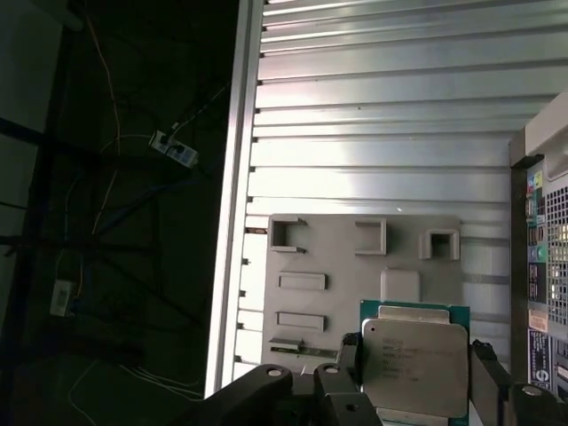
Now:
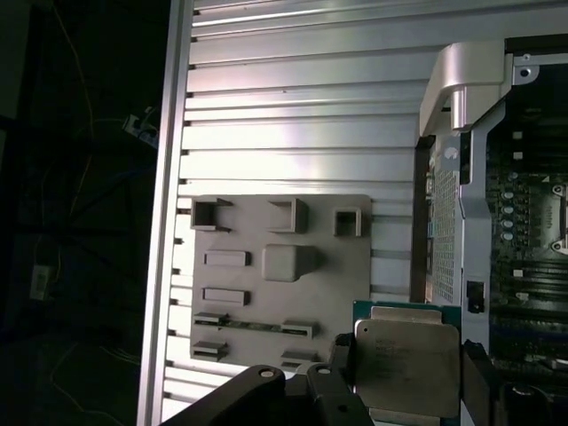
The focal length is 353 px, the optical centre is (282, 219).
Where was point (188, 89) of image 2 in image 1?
[257, 105]
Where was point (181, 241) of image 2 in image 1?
[247, 262]
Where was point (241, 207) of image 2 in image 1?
[317, 227]
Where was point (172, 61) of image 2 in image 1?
[240, 76]
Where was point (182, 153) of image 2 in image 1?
[250, 169]
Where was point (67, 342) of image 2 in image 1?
[86, 360]
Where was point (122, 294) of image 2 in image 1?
[145, 311]
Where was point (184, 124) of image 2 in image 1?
[252, 140]
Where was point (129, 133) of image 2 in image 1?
[155, 149]
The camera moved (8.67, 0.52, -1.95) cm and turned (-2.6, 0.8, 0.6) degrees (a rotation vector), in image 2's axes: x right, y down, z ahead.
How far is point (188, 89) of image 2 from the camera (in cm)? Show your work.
Match in image 1: (257, 105)
Lens distortion: small
Corrected for the turn = (257, 105) rotated by (2.6, -0.8, -0.6) degrees = (250, 87)
Shift in x = 250 − 188 = 62 px
Pixels from centre = 250 − 282 = -32 px
Depth = (focal length × move right − pixels from centre × move ahead) ÷ shift = (353 × 8.67 − (-32) × (-1.95)) ÷ 62 = (3060.51 − 62.4) ÷ 62 = 2998.11 ÷ 62 = 48.4 cm
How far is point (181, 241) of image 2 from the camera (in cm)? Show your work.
Match in image 1: (247, 262)
Lens distortion: small
Corrected for the turn = (247, 262) rotated by (2.6, -0.8, -0.6) degrees = (243, 246)
Shift in x = 243 − 181 = 62 px
Pixels from centre = 243 − 282 = -39 px
Depth = (focal length × move right − pixels from centre × move ahead) ÷ shift = (353 × 8.67 − (-39) × (-1.95)) ÷ 62 = (3060.51 − 76.05) ÷ 62 = 2984.46 ÷ 62 = 48.1 cm
